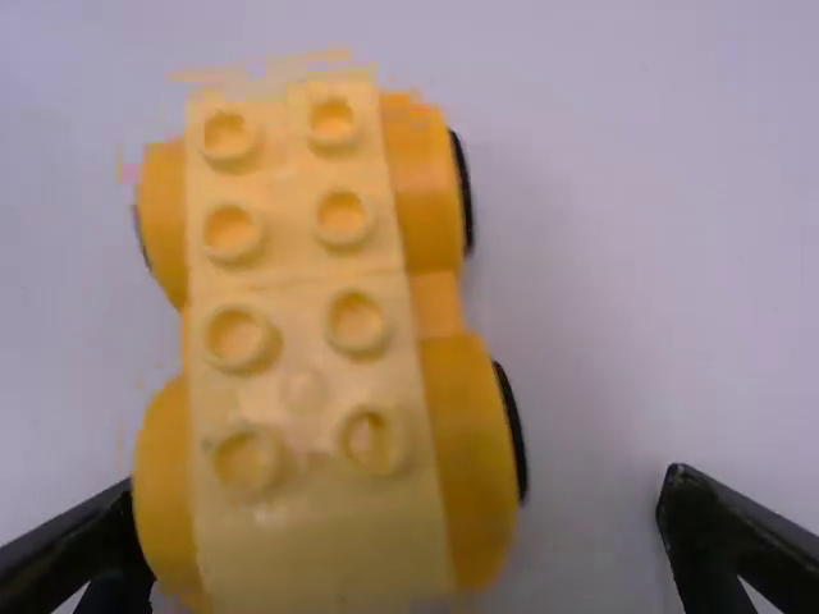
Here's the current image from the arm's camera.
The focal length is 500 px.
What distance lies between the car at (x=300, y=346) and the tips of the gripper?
Around 0.045m, I'd say.
